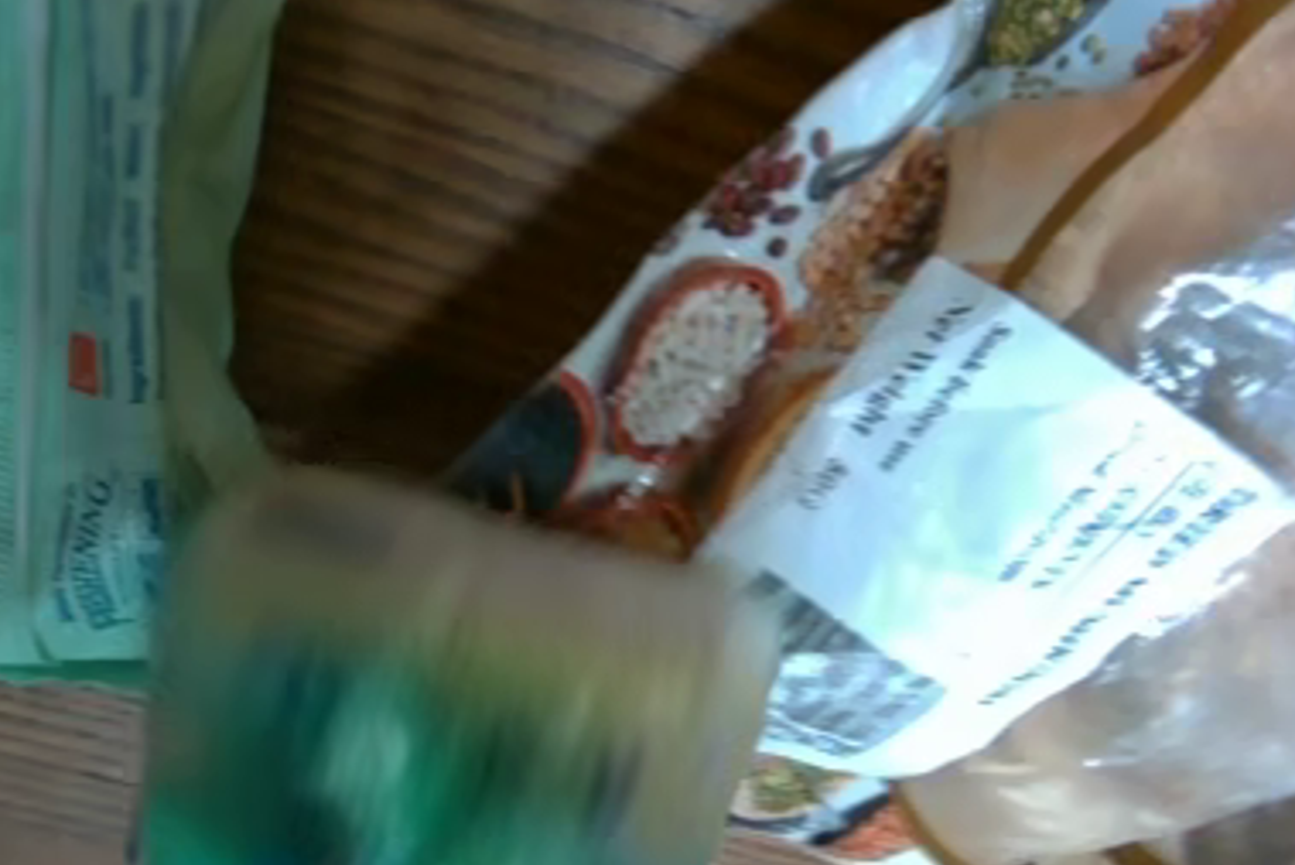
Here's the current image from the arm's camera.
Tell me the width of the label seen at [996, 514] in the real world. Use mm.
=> Somewhere near 44 mm.
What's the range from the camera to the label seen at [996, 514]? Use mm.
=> Around 96 mm.
